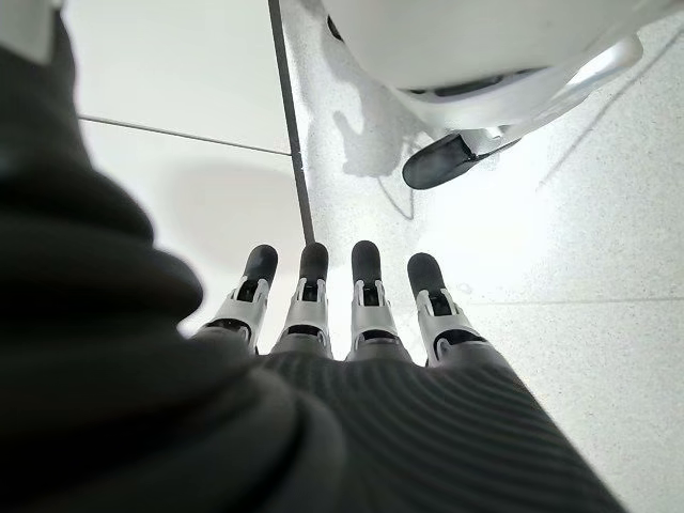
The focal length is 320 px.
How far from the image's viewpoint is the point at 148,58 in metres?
0.272

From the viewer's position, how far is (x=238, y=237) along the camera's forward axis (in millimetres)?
367

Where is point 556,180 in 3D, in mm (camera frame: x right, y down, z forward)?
(350, -113, 463)

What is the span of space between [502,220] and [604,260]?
148mm

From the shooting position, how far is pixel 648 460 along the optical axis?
0.471 m

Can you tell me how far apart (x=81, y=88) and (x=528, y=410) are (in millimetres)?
298

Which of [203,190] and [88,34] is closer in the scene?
[88,34]

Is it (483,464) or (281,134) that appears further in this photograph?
(281,134)

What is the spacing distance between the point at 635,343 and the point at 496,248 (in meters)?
0.238

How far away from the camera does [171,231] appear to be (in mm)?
281

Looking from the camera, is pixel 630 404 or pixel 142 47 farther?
pixel 630 404

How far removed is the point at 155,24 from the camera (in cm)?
28.1

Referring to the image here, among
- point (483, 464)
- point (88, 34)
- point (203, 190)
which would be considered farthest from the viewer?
point (203, 190)

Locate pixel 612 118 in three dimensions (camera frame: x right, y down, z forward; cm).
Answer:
(40.6, -19.1, 42.9)

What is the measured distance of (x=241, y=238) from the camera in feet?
1.212

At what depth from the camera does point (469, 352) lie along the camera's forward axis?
0.267ft

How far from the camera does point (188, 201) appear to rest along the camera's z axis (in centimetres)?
30.2

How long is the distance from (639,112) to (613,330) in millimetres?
307

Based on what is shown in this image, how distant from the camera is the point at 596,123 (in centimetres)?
43.6

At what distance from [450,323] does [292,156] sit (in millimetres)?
453

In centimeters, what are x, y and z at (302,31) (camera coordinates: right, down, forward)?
(-2.1, -36.9, 51.8)

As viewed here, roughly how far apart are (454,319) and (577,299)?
20.51 inches

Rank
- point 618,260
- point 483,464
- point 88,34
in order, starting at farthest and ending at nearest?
point 618,260, point 88,34, point 483,464
